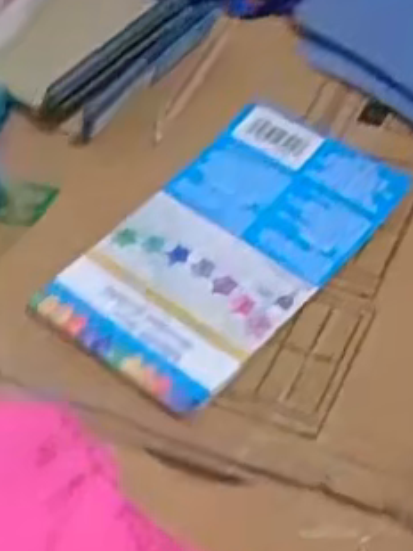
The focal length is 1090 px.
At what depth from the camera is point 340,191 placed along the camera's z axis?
61.1cm

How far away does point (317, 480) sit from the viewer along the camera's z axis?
0.503 meters

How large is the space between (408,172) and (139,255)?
0.517 ft

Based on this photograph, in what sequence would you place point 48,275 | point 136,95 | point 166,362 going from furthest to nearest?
point 136,95 > point 48,275 > point 166,362

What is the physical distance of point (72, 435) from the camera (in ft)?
1.703

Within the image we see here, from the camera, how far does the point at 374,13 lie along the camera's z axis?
741 millimetres

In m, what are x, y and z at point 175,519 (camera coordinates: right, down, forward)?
(-0.014, 0.110, 0.489)

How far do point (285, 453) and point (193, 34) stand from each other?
320mm

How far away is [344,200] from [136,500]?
0.696 ft

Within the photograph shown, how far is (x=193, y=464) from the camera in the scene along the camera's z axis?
0.512m

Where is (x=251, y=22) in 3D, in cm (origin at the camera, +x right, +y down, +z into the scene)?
(3.1, -16.6, 72.6)

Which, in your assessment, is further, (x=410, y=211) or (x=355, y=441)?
(x=410, y=211)

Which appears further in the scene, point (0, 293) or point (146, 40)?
point (146, 40)

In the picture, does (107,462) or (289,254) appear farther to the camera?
(289,254)

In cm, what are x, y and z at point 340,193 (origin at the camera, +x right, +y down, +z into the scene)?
(7.6, -4.6, 61.1)

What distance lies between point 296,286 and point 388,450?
0.358ft

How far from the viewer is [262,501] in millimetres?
495

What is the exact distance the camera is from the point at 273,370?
0.546m

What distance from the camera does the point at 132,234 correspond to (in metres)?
0.614

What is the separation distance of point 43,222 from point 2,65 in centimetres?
14.7

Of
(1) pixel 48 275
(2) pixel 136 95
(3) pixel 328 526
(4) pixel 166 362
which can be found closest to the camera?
(3) pixel 328 526

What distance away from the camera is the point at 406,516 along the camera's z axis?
48.9 cm

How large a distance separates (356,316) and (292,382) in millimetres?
54
